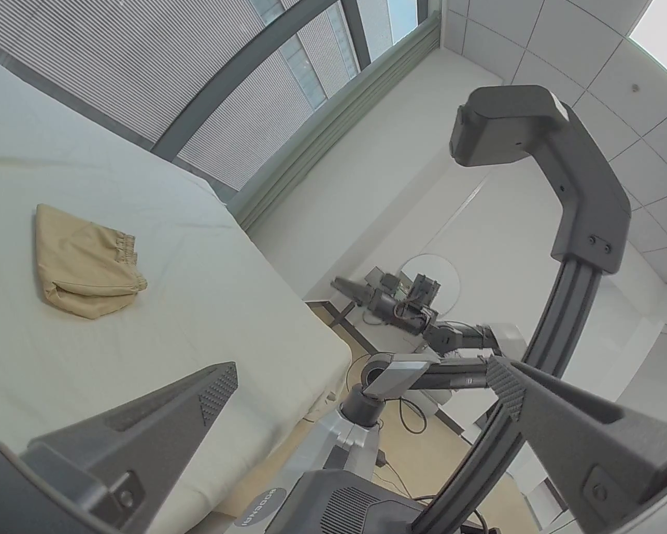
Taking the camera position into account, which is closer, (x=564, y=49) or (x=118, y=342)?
(x=118, y=342)

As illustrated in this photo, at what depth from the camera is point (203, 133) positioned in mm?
1507

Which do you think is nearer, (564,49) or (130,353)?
(130,353)

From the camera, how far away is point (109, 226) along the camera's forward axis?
2.040ft

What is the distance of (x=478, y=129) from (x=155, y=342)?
665 mm

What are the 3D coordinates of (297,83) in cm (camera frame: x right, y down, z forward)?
(-29.3, -133.4, 170.2)

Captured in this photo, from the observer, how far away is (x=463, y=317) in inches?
100.43

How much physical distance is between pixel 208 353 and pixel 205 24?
5.150ft

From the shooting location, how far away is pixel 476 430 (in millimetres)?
2484

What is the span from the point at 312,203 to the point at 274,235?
0.441 metres

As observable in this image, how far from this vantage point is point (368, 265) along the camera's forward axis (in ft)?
9.377

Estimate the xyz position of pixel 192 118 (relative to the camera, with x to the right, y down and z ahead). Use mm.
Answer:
(-852, -846, 1342)

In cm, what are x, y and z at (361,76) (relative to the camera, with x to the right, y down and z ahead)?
(21.0, -156.6, 187.1)

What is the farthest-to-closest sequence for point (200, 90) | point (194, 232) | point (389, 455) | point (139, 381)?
point (389, 455), point (200, 90), point (194, 232), point (139, 381)

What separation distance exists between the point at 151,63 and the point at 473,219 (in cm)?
298.3

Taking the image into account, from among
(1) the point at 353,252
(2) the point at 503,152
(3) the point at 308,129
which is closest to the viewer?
(2) the point at 503,152

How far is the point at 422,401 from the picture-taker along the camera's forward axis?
2.350 meters

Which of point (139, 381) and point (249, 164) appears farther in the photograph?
point (249, 164)

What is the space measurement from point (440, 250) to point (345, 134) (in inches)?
59.69

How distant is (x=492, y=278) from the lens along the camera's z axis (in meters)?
2.517

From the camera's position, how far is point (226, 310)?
827mm

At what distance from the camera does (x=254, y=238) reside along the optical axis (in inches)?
95.75

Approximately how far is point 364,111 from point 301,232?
49.06 inches
